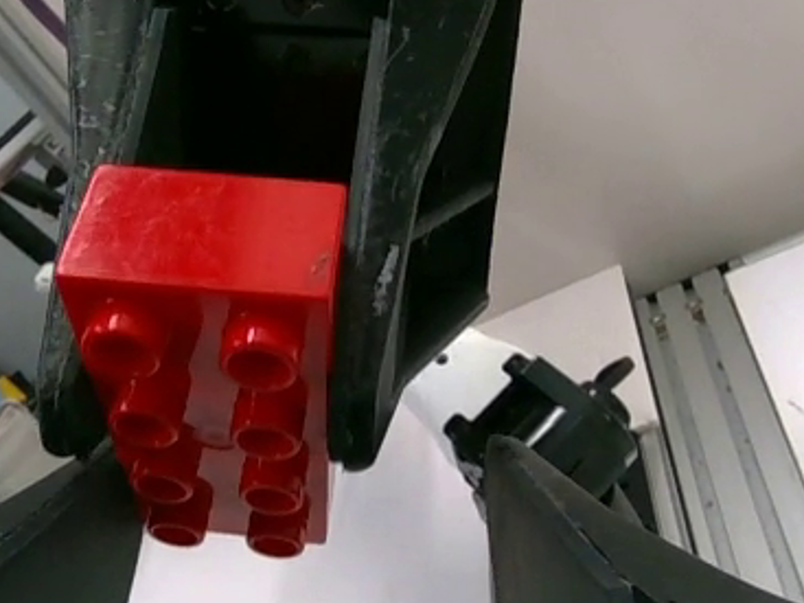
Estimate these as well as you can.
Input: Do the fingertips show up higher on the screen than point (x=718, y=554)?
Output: yes
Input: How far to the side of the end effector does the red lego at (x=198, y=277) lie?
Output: left by 1.0 centimeters
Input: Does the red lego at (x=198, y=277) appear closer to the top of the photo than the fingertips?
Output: yes
